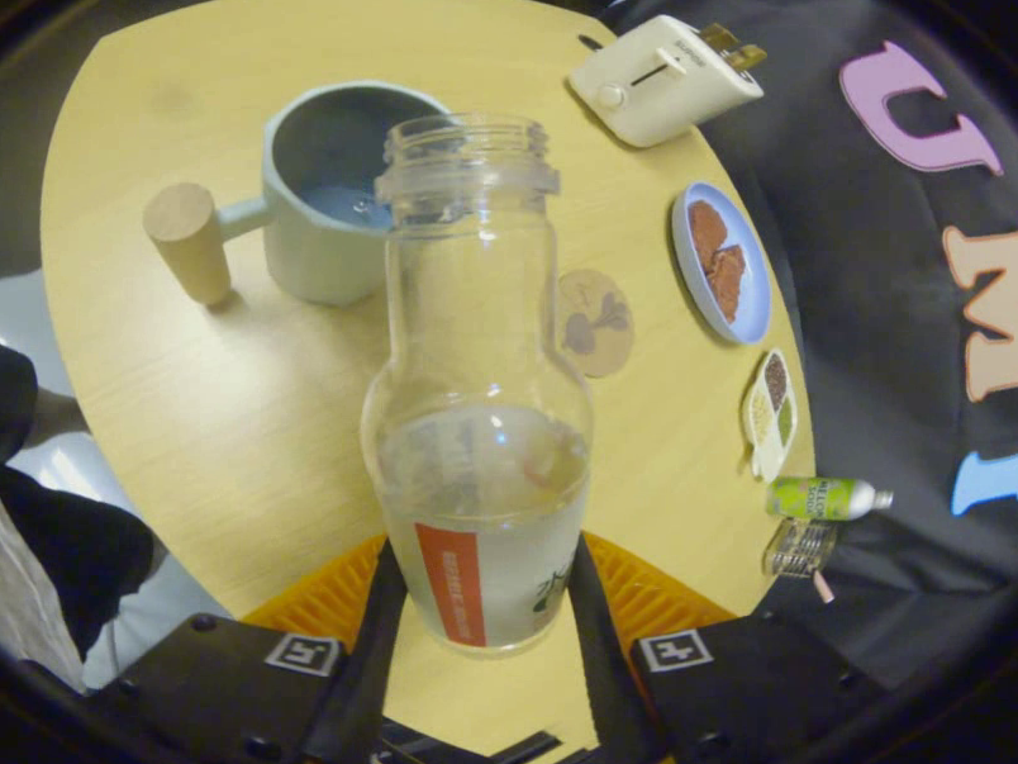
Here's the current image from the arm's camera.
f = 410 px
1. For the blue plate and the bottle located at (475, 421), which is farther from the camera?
The blue plate
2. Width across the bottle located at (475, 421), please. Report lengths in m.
0.051 m
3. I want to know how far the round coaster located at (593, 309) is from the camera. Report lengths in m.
0.302 m
